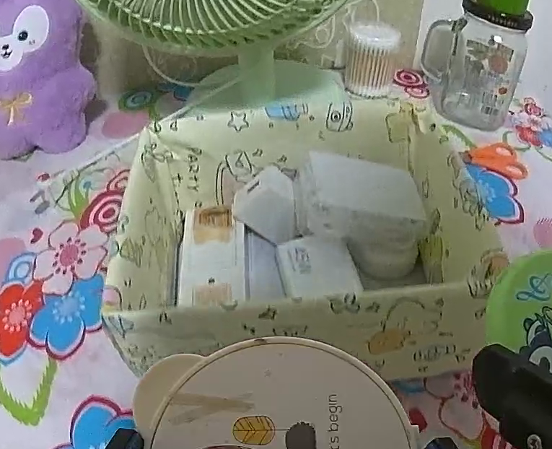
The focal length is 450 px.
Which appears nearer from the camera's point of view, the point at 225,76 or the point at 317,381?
the point at 317,381

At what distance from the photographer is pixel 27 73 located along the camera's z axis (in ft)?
1.231

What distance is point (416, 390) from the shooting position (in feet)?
0.831

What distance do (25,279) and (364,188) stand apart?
27.5 centimetres

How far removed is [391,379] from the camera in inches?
9.66

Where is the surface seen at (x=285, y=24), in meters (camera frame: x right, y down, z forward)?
(0.006, -0.152, 0.310)

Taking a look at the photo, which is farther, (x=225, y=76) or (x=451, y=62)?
(x=225, y=76)

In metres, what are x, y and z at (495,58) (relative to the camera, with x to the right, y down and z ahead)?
(0.210, -0.175, 0.379)

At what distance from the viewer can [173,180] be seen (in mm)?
313

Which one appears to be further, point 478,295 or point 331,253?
point 331,253

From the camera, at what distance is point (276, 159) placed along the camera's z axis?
1.007ft

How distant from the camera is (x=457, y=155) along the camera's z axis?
0.832 ft

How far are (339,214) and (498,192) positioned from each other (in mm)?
207

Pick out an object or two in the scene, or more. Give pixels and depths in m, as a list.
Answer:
- fabric bin [277, 323]: 0.188 m

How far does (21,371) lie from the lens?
0.880 feet

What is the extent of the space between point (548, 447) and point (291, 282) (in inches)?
8.41

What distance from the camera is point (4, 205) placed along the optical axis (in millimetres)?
391

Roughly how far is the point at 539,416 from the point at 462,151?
382 mm
